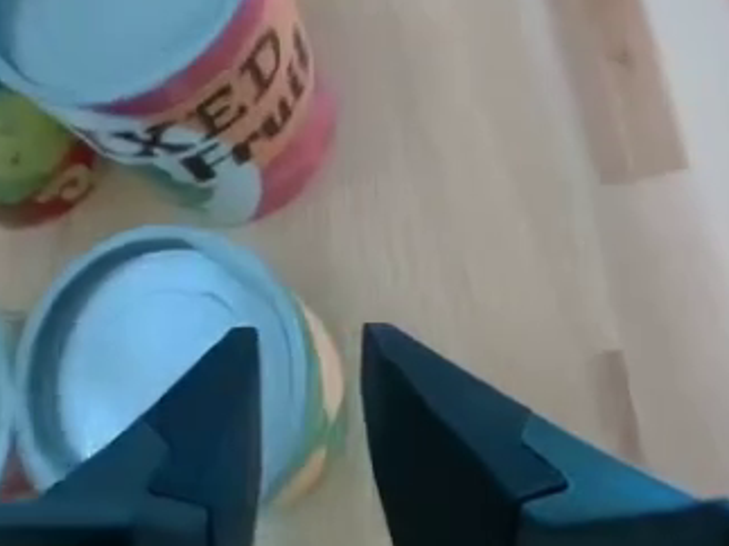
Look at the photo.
The nearer to the camera, of point [183, 407] and the orange-red can at [154, 21], is point [183, 407].
The nearer to the camera, of point [156, 328] and point [12, 195], is point [156, 328].
The nearer to the camera, of point [481, 495] and point [655, 238], is point [481, 495].
The nearer to the camera, of point [159, 73] and point [513, 34], is point [159, 73].
A string stretched from point [513, 34] to the orange-red can at [154, 21] would measure 0.112 m.
